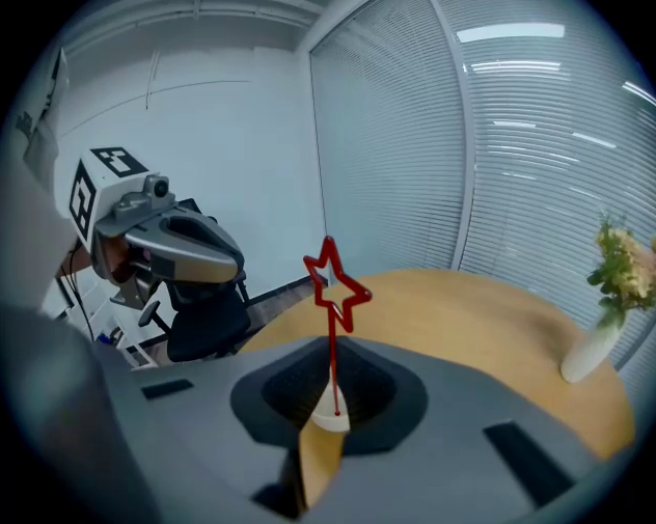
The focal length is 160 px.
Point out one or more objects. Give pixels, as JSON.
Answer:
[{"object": "star stick", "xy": [332, 328]}]

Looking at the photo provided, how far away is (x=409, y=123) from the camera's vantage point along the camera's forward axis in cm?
54.9

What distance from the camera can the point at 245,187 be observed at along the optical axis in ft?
3.598

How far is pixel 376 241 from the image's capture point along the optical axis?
1017 mm

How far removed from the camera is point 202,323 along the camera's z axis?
26.92 inches

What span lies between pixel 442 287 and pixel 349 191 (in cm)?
87.0

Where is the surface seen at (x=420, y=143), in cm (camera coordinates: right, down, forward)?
(43.2, -55.0, 55.8)

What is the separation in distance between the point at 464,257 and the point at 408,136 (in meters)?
0.639

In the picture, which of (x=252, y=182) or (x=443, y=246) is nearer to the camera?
(x=443, y=246)

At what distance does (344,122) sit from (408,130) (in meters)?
0.475

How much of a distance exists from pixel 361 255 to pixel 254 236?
2.996 ft

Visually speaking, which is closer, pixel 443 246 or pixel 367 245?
pixel 443 246

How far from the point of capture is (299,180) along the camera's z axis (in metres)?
1.284

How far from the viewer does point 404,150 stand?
2.089ft

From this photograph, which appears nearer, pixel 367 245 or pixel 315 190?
pixel 367 245

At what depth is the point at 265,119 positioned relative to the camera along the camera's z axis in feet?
3.164

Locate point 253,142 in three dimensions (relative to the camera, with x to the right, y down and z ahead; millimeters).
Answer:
(-595, -952, 998)

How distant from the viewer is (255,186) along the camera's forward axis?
1132 millimetres
